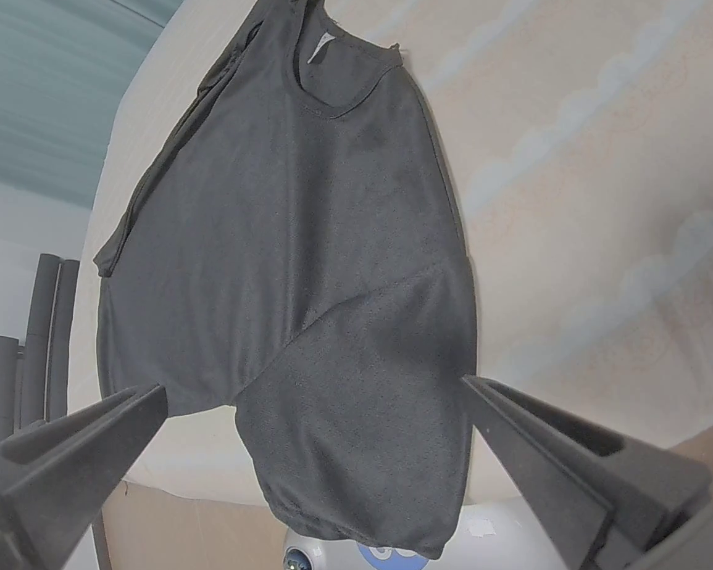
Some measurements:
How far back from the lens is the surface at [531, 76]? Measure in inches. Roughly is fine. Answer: 5 in
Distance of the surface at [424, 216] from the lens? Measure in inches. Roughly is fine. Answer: 6 in
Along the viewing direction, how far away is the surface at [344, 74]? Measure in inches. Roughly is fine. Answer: 8 in
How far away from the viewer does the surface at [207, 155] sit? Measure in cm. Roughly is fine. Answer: 31 cm
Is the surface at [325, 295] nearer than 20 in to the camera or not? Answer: yes
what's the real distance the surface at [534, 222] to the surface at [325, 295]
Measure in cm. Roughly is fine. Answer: 12 cm
